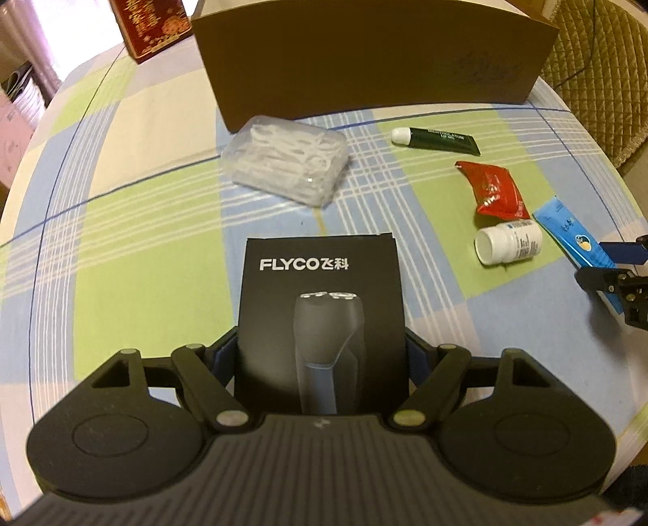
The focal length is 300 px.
Find the distance between the point at <523, 379> and the camera. Measure in inches. Answer: The distance between the lens and the point at <523, 379> is 3.0 inches.
between the point at <229, 152> and the point at <388, 244> which is further from camera Answer: Of the point at <229, 152> and the point at <388, 244>, the camera is farther from the point at <229, 152>.
Seen from the camera, which is farther off, the point at <431, 255> or the point at <160, 175>? Answer: Seen from the camera, of the point at <431, 255> and the point at <160, 175> the further one is the point at <160, 175>.
Which one is closer to the lens, the point at <460, 136> or the point at <475, 491>, in this image? Answer: Of the point at <460, 136> and the point at <475, 491>, the one in front from the camera's view is the point at <475, 491>.
